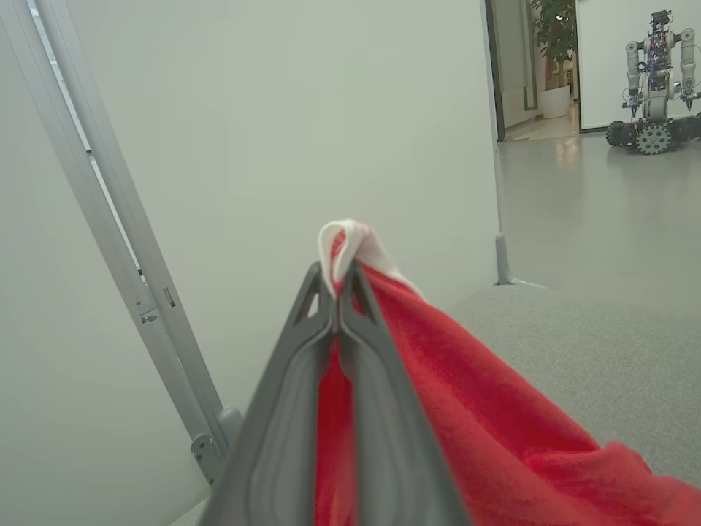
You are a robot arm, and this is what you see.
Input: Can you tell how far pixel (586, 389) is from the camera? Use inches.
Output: 14.2 inches or so.
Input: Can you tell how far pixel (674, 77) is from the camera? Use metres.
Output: The depth is 2.254 metres.
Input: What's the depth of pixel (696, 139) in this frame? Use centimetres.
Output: The camera is 218.9 centimetres from pixel (696, 139).
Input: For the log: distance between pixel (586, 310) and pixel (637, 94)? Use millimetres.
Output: 2794 millimetres
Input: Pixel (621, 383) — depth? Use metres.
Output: Close to 0.361 metres.
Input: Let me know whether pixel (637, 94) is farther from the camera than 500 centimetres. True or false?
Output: false
